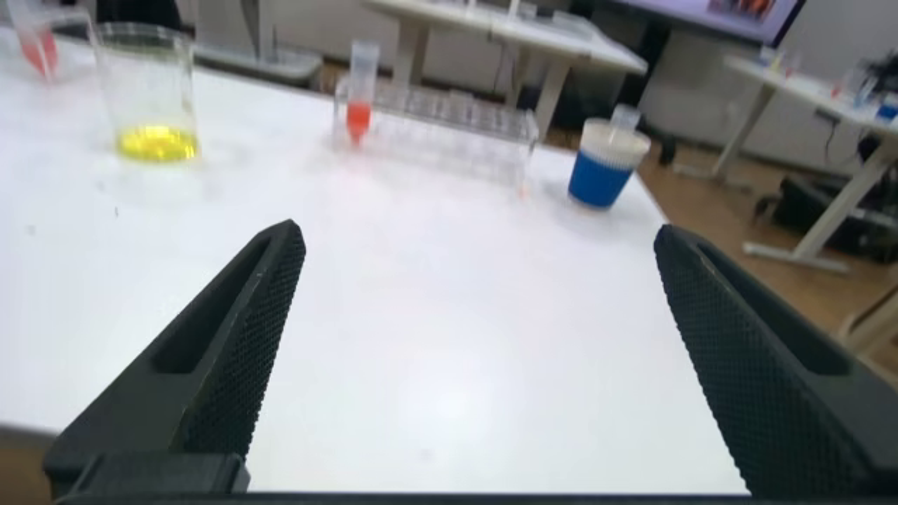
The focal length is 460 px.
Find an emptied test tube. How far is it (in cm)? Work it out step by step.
Position in the image: (366, 49)
Opposite edges: (357, 143), (366, 43)
Size in pixels = sqrt((366 - 357)^2 + (143 - 43)^2) = 100 px
True size: about 11.4 cm
Depth = focal length * true size / size in pixels = 460 * 11.4 / 100 = 52.4 cm
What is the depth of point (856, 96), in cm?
211.7
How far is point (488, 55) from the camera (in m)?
3.326
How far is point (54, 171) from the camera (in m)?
0.403
